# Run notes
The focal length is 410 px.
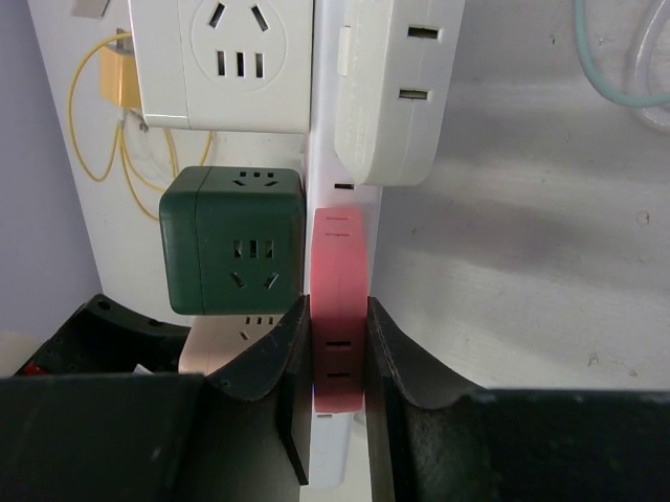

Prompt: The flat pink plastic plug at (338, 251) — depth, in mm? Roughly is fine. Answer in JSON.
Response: {"value_mm": 132}

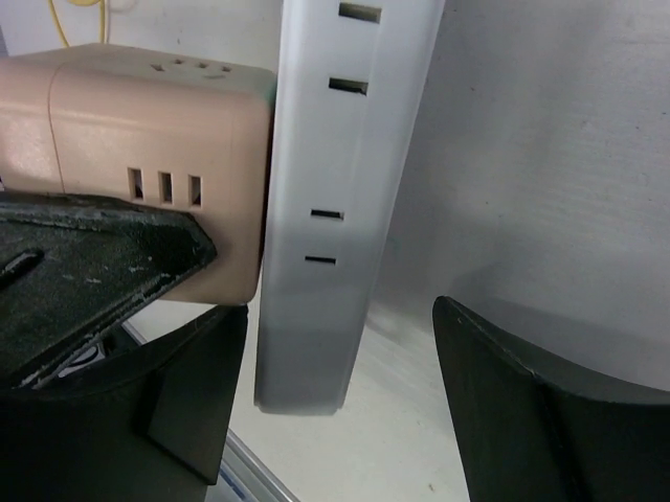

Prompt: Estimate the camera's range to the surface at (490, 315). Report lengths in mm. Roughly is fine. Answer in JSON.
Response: {"value_mm": 147}

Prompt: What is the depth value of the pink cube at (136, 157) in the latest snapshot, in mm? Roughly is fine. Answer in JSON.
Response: {"value_mm": 87}

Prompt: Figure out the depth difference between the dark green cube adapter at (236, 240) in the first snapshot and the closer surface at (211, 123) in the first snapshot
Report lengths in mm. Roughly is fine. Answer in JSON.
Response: {"value_mm": 23}

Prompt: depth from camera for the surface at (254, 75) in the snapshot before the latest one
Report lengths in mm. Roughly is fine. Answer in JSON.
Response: {"value_mm": 135}

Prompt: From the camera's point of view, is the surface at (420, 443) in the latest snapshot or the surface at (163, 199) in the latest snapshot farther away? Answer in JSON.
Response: {"value": "surface at (420, 443) in the latest snapshot"}

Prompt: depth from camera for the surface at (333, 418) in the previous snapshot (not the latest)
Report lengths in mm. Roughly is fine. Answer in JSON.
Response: {"value_mm": 202}

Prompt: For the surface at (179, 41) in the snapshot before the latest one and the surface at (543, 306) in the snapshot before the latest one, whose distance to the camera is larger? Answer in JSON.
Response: {"value": "surface at (543, 306) in the snapshot before the latest one"}

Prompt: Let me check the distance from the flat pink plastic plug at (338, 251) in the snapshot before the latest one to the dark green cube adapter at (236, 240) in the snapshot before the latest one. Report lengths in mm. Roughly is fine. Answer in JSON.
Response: {"value_mm": 52}

